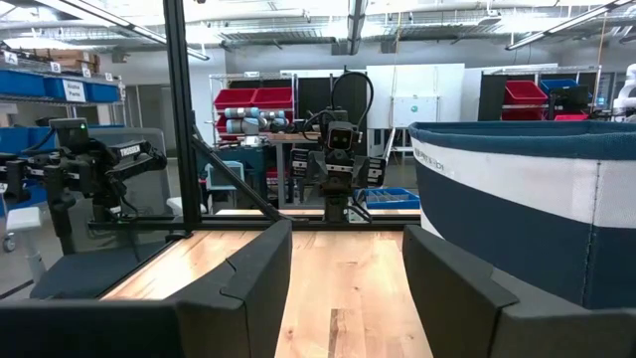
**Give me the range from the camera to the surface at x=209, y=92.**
5.075 metres.

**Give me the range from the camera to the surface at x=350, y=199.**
0.824 metres.

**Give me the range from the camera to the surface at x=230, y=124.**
2.684 metres.

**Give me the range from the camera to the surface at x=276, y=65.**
5.346 metres.

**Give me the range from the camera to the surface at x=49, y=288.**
1.172 metres.

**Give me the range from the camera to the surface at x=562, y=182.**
0.157 metres.

